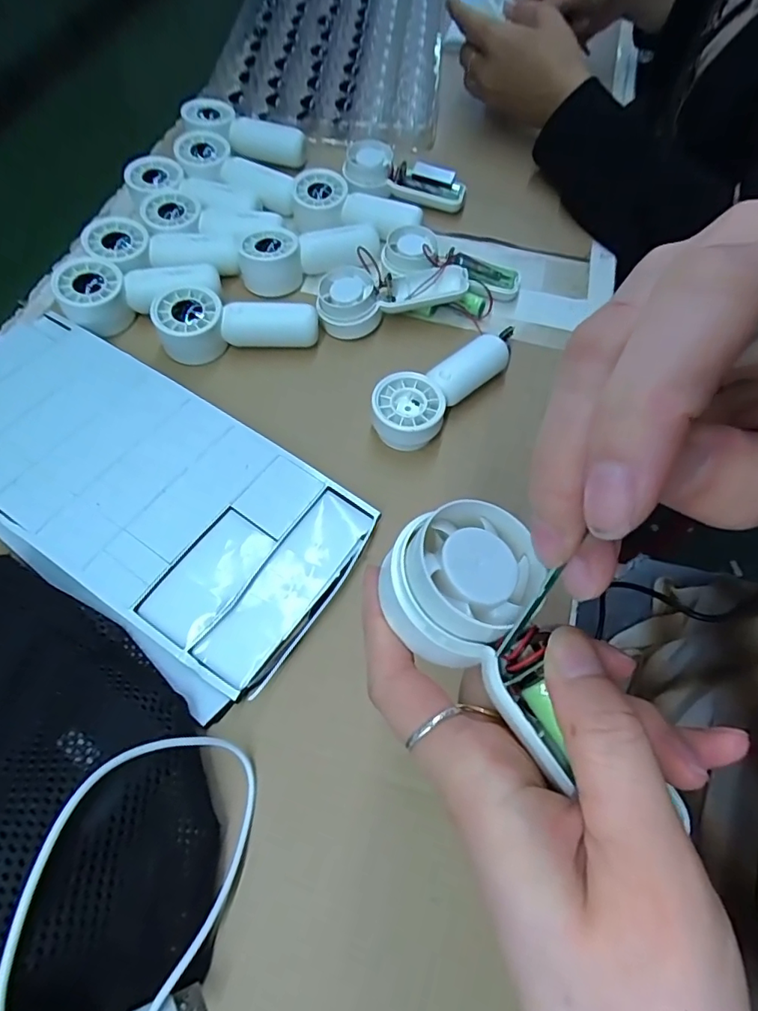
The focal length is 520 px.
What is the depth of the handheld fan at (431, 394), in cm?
35.4
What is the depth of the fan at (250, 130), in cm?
47.1
